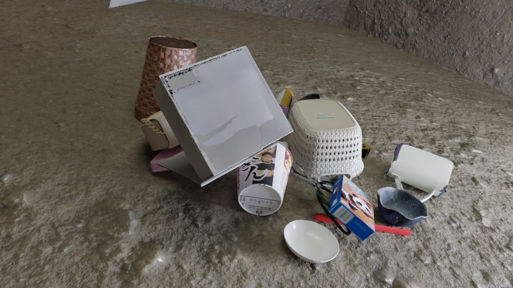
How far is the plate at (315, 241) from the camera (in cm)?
67.2
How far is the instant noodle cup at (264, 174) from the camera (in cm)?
75.3
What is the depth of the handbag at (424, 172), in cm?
96.2
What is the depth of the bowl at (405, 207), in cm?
81.0
